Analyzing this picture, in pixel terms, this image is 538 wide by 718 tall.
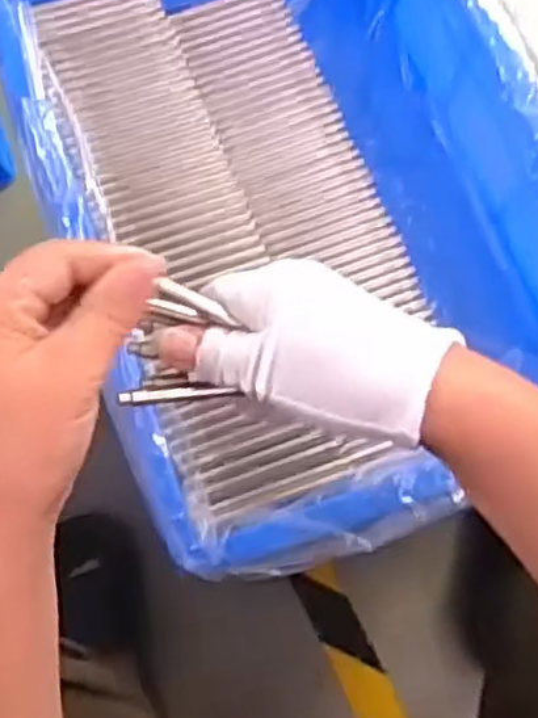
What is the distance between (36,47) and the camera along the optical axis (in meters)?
0.527

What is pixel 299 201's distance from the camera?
598 millimetres

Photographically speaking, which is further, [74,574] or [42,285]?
[74,574]

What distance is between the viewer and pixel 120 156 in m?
0.536

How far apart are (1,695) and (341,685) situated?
22.09 inches

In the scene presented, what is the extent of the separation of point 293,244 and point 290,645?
0.428 metres

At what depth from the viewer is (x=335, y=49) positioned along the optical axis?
2.137ft

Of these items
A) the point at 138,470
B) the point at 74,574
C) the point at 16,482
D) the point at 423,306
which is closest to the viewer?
the point at 16,482

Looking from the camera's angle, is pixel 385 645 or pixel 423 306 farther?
pixel 385 645

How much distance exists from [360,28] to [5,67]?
0.902ft

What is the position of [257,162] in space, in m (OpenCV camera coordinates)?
(-0.008, -0.140, 0.598)

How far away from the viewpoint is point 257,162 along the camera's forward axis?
0.598 m

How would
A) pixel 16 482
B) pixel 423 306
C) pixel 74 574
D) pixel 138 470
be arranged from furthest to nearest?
pixel 74 574 > pixel 423 306 > pixel 138 470 > pixel 16 482

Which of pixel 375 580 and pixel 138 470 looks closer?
pixel 138 470

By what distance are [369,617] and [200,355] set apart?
562 millimetres

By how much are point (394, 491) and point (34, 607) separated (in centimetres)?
20.7

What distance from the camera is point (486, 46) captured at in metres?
0.538

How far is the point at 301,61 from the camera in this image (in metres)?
0.612

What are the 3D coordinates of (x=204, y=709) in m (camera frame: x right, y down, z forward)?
(-0.061, 0.319, 0.819)

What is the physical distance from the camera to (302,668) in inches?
33.00

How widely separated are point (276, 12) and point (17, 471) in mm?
436

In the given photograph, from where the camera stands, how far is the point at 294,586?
0.854m

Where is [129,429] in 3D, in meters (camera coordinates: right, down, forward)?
(-0.075, 0.037, 0.461)
